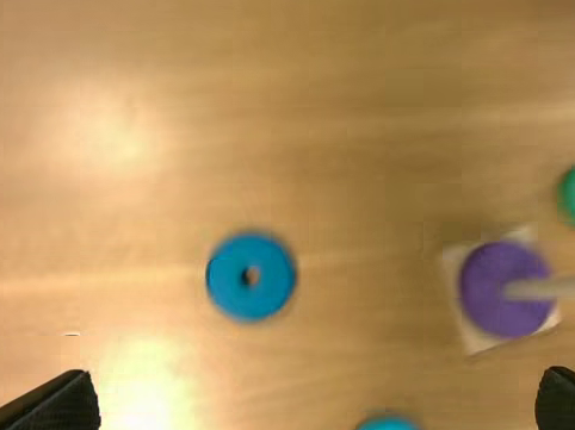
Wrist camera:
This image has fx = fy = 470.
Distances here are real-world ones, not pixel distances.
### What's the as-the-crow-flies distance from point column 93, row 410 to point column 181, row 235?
Around 296 millimetres.

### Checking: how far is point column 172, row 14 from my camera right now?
Around 397 millimetres.

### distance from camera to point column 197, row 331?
Around 363 millimetres.

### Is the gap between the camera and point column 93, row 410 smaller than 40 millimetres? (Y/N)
N.

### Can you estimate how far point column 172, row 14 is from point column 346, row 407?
Around 351 millimetres.

